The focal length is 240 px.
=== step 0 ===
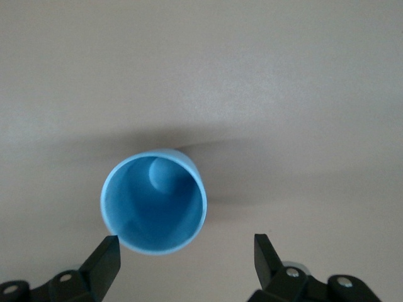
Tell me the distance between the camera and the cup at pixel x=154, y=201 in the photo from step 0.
26.9 cm
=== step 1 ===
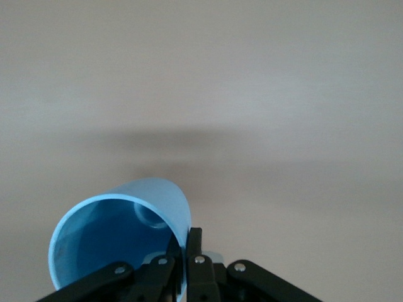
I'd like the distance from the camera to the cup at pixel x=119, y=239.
20.1 cm
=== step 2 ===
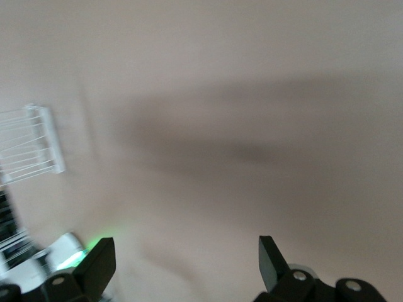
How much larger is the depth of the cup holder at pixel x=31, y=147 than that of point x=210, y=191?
46.8 cm
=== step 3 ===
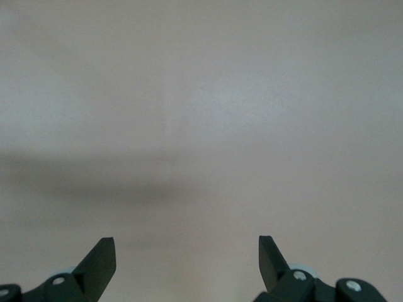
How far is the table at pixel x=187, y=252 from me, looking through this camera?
66.5 cm
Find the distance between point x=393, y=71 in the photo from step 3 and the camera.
60.9 cm
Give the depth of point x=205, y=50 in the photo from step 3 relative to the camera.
60.3 cm
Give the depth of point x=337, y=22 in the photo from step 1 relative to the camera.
32.8 cm
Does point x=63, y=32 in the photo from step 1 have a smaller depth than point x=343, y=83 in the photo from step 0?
No
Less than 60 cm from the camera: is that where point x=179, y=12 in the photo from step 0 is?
Yes
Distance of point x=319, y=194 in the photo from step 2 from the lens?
37.5 cm
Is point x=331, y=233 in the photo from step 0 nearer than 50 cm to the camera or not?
Yes
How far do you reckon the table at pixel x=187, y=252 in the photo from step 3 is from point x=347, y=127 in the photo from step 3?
53.9 cm
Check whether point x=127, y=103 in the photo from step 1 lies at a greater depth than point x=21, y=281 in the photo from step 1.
No
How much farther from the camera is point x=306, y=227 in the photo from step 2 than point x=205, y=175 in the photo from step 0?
11.6 cm
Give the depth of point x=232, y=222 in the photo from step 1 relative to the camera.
38.0 cm
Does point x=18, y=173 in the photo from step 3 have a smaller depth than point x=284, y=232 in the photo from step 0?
No
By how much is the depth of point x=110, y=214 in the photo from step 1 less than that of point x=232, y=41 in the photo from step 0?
6.6 cm
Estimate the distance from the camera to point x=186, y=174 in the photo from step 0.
28.8 cm
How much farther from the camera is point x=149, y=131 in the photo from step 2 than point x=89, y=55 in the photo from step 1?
18.9 cm
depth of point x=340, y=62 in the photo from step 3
60.6 cm
